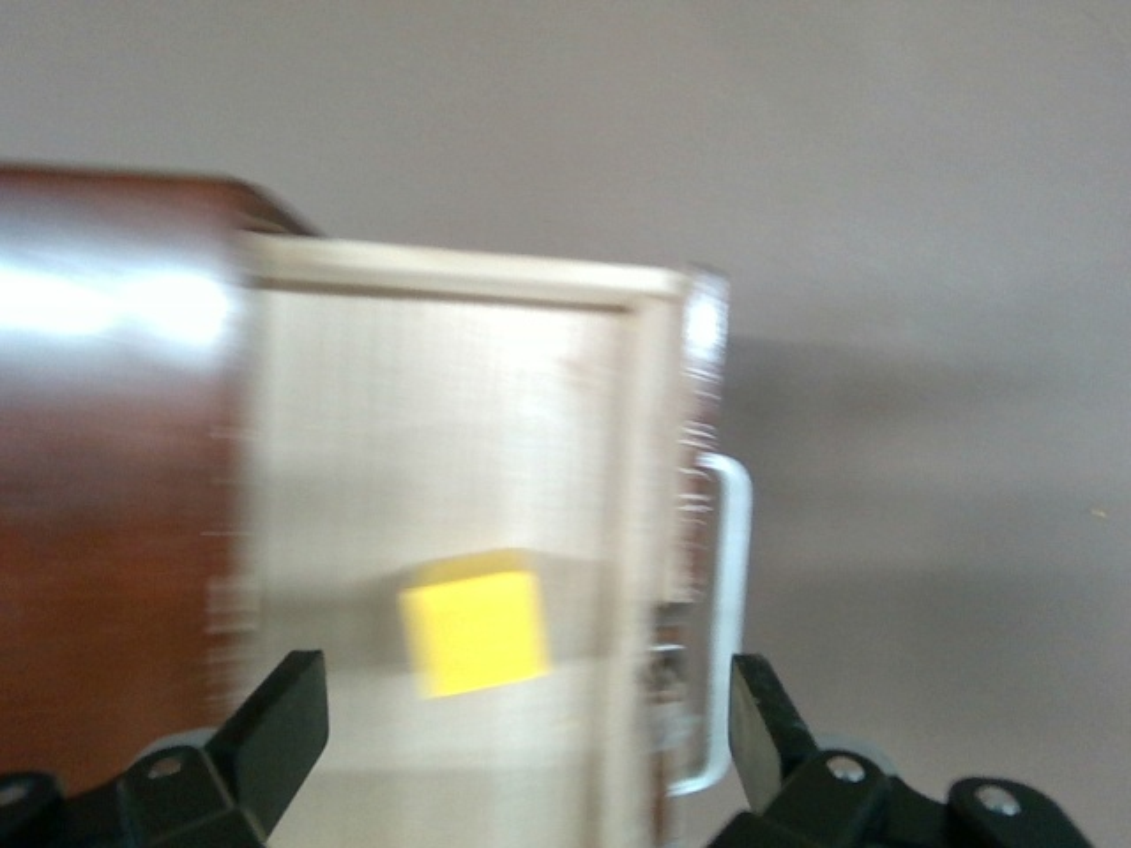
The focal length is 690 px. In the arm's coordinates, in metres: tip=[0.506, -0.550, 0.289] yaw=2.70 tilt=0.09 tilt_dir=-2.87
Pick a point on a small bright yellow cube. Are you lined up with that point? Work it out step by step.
Small bright yellow cube: pixel (469, 608)
Where the gripper would land: (526, 560)
Offset right in the picture ≈ -0.025 m
Offset up in the picture ≈ -0.016 m
Picture right, in the arm's axes = (cos(yaw), sin(yaw)) = (cos(2.70), sin(2.70)) = (-0.904, 0.427)
Picture up, in the arm's axes = (-sin(yaw), cos(yaw)) = (-0.427, -0.904)
Move = offset right * picture right + offset up * picture up = -0.025 * (-0.904, 0.427) + (-0.016) * (-0.427, -0.904) = (0.029, 0.004) m
New position = tip + move = (0.506, -0.550) + (0.029, 0.004) = (0.535, -0.546) m
Distance to move = sqrt(0.029^2 + 0.004^2) = 0.029 m
Lined up (within 0.02 m)? 0.029 >= 0.02, so no
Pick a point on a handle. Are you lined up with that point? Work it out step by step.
Handle: pixel (736, 490)
Where the gripper would land: (526, 560)
Offset right in the picture ≈ 0.143 m
Offset up in the picture ≈ 0.012 m
Picture right, in the arm's axes = (cos(yaw), sin(yaw)) = (cos(2.70), sin(2.70)) = (-0.904, 0.427)
Picture up, in the arm's axes = (-sin(yaw), cos(yaw)) = (-0.427, -0.904)
Move = offset right * picture right + offset up * picture up = 0.143 * (-0.904, 0.427) + 0.012 * (-0.427, -0.904) = (-0.134, 0.050) m
New position = tip + move = (0.506, -0.550) + (-0.134, 0.050) = (0.372, -0.500) m
Distance to move = sqrt((-0.134)^2 + 0.050^2) = 0.143 m
Lined up (within 0.02 m)? 0.143 >= 0.02, so no
